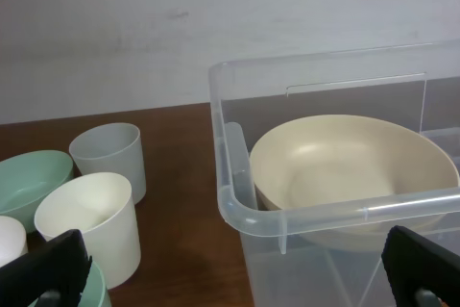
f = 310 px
<question>Would the cup at pixel (87, 206) be cut away before the middle if you cropped the photo bit by bit from its left side?</question>
<answer>yes</answer>
<question>To put the cup at pixel (87, 206) at the image centre by sliding the object itself, should it move right or left?</question>
<answer>right</answer>
